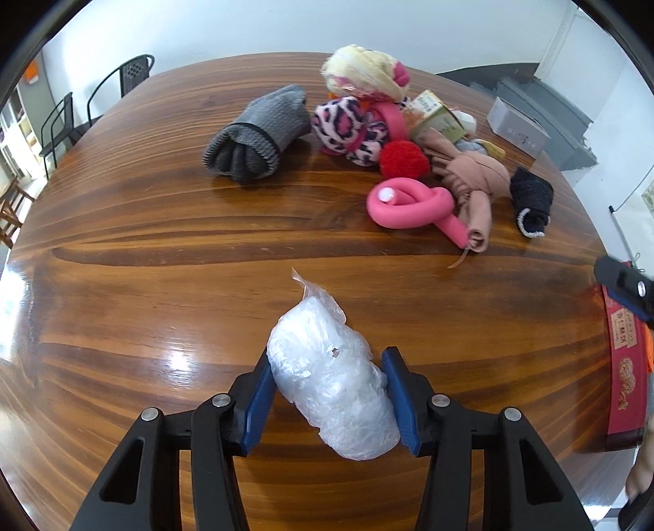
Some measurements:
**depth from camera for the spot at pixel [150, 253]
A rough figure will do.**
approximately 15cm

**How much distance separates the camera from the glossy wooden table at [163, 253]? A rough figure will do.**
approximately 15cm

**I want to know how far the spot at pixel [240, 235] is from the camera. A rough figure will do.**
approximately 16cm

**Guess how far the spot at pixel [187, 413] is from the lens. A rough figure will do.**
approximately 7cm

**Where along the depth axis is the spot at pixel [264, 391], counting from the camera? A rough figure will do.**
approximately 9cm

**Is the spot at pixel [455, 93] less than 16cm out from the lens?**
no

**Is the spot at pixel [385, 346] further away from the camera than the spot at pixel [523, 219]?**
no

